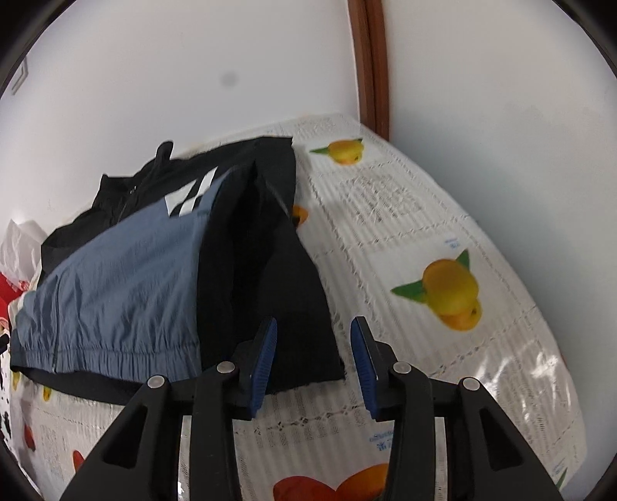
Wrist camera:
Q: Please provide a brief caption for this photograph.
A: Black and blue jacket on a fruit-patterned tablecloth
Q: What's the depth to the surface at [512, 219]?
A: 8.6 inches
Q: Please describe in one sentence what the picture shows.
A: A black and blue garment with white stripes lies on a table covered with a white, fruit-patterned cloth, with blue-tipped black gripper fingers in the foreground.
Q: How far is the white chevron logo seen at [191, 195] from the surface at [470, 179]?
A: 15.0 inches
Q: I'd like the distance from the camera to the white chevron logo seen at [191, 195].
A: 10.3 inches
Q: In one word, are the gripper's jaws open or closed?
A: Open
